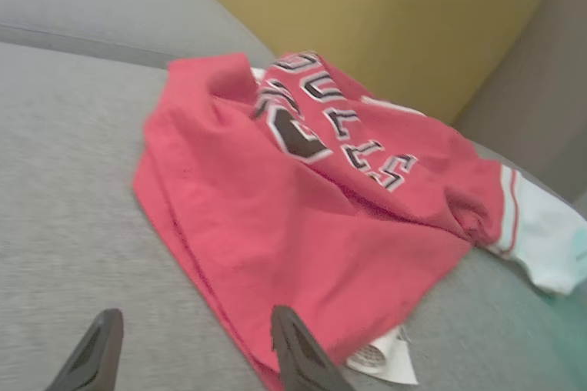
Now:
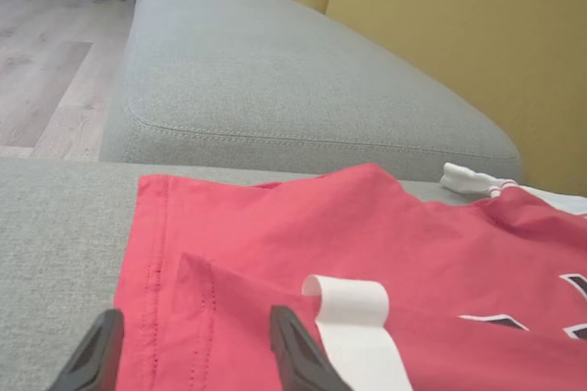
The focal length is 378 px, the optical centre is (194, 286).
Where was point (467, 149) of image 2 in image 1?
hidden
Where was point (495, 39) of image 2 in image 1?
out of view
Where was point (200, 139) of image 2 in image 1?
out of view
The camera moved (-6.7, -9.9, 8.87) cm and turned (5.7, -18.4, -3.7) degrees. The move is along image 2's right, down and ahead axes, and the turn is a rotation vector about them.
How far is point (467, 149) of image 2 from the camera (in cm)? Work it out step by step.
In image 1: hidden, so can't triangulate
Depth by eye ≈ 45.3 cm
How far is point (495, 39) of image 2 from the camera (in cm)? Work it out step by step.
In image 1: out of view, so can't triangulate
Depth by eye ≈ 57.6 cm
